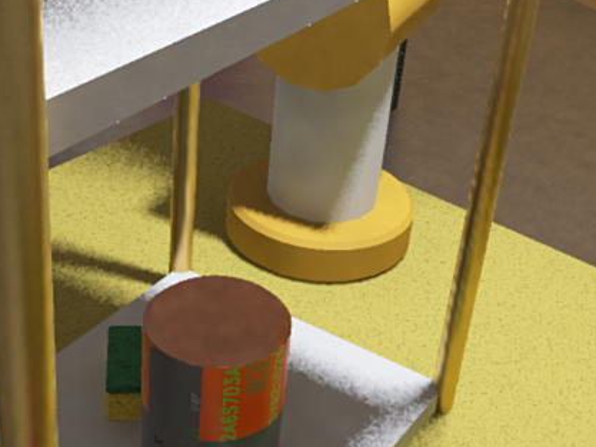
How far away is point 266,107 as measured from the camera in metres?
2.569

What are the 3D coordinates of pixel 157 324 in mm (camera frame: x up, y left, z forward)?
(-49, 68, 548)

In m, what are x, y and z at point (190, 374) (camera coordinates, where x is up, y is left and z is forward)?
(-0.072, 0.051, 0.535)

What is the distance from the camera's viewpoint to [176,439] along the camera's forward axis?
0.560 m

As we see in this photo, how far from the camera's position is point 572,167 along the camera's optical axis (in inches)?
96.83

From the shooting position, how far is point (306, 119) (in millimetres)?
776

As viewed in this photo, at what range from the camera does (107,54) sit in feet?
0.998

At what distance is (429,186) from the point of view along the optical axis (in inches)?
91.65

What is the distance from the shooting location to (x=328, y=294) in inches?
31.45

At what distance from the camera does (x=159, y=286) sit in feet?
2.502
